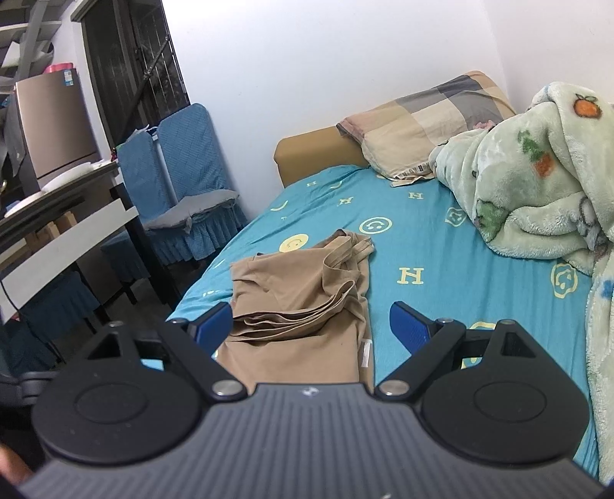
which is deeper the spot at pixel column 200, row 204 or the spot at pixel column 370, row 169

the spot at pixel column 200, row 204

What is the true 3D distance from the spot at pixel column 103, row 305 to the spot at pixel column 370, row 169 (millimeters)? A rough figure will do.

1770 mm

Can you tell me whether the spot at pixel column 103, row 305 or the spot at pixel column 324, row 378 is closer to the camera?

the spot at pixel column 324, row 378

Is the camera more than 200 mm away from the spot at pixel column 546, row 298? True or false?

true

How much distance separates the camera from the spot at pixel column 167, row 20 (millimeters)? A rough figure will do.

1094 mm

Please report the distance between the lens and the spot at pixel column 262, row 152. (Unit: millimeters) A rough figure will do.

1351 mm

How long would a straight line from the spot at pixel column 324, row 378 to the spot at pixel column 167, row 20 be (millimeters)? A rough figure will do.

1795 mm

Any idea how far the spot at pixel column 200, row 204 is from the spot at pixel column 262, row 152 (millimeters)? A rough figure will do.

394 mm

